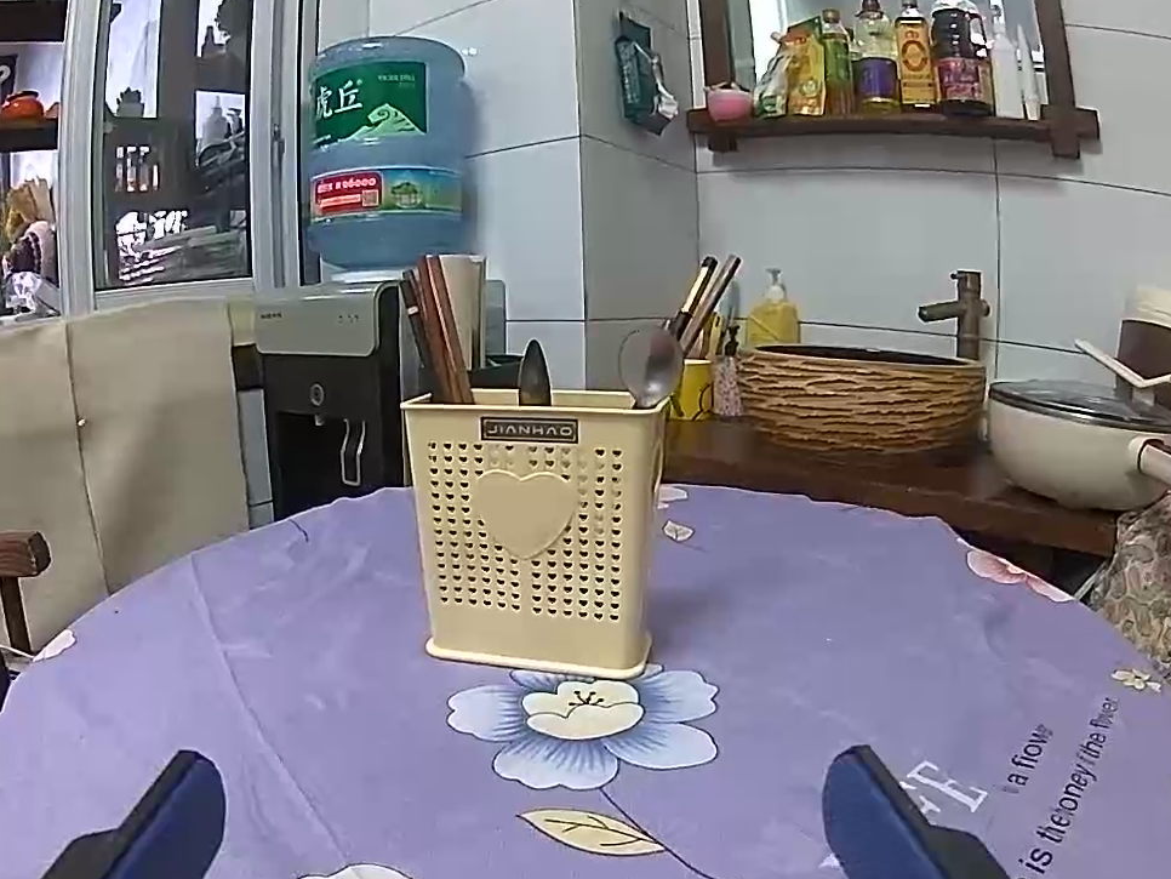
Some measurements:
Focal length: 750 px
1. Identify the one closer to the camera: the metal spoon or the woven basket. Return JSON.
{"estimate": "metal spoon"}
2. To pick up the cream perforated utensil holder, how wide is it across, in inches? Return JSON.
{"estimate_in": 5.3}
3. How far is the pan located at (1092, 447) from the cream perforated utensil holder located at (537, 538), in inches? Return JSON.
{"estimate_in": 27.1}
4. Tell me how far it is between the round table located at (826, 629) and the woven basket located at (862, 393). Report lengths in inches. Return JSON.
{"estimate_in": 20.9}
